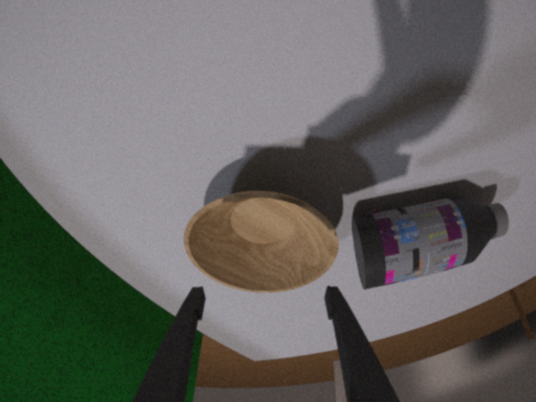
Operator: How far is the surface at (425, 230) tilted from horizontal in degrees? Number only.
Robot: 66
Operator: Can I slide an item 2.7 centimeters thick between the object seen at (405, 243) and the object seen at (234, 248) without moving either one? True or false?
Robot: false
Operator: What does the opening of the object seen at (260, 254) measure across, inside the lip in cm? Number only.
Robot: 10.3
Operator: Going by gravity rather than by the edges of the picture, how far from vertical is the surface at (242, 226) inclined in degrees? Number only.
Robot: 90
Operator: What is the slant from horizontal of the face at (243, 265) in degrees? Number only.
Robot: 48
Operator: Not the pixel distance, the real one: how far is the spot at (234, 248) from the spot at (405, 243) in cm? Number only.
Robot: 13.4
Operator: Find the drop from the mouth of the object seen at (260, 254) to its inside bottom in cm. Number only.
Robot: 3.1
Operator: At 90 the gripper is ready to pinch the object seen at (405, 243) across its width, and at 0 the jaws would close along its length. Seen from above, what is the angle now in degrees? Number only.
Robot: 16
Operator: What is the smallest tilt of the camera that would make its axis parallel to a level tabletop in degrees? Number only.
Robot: 50
